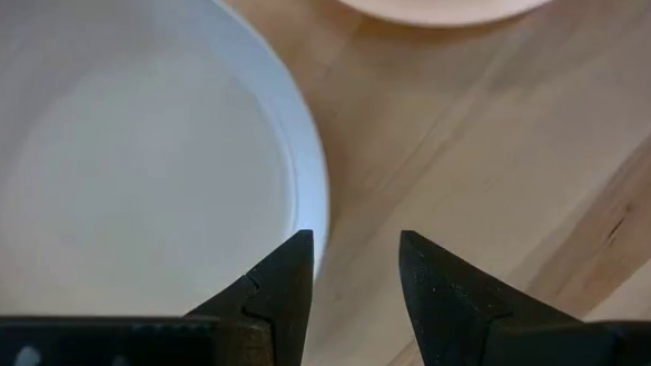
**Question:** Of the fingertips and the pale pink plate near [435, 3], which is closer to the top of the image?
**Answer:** The pale pink plate near [435, 3]

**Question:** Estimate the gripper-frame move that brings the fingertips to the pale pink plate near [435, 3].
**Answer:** Right 37 mm, then up 77 mm, then forward 81 mm

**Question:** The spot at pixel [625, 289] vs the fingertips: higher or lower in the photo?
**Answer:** Lower

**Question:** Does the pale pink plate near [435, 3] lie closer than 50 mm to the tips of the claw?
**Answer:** No

